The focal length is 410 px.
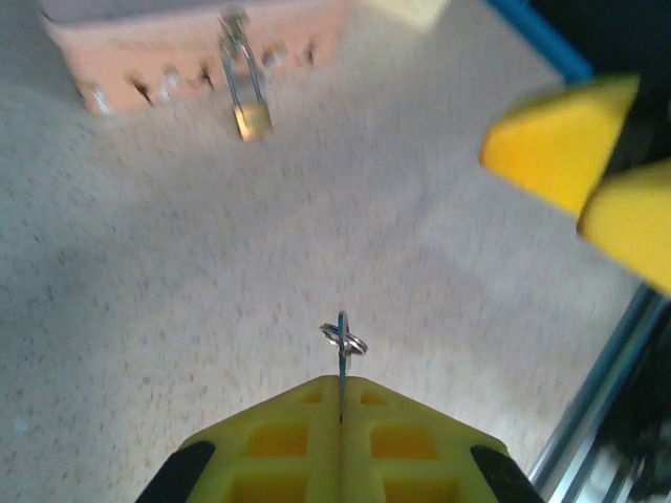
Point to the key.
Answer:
(342,365)

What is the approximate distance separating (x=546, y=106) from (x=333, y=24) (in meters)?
0.271

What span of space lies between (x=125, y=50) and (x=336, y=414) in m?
0.310

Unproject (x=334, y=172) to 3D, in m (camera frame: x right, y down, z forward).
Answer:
(0.000, -0.072, 0.375)

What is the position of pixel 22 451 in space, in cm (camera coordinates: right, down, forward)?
(-18.9, 12.1, 24.4)

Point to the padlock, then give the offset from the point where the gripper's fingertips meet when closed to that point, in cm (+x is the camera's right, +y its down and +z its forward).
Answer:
(252, 115), offset (-7.3, -15.0, 25.6)

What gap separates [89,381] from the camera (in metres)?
0.266

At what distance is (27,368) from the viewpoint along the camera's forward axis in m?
0.259

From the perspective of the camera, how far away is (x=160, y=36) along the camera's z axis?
0.288 meters

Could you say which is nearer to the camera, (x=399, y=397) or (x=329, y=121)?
(x=399, y=397)

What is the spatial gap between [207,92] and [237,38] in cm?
6.4

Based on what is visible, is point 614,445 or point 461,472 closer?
point 461,472

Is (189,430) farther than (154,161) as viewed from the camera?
No

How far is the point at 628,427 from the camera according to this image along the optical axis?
1.193 feet

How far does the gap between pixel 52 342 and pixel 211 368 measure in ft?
0.341

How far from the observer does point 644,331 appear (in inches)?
16.03

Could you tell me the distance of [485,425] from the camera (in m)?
0.332

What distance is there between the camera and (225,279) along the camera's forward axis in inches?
12.35

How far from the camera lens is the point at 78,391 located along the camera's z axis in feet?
0.860
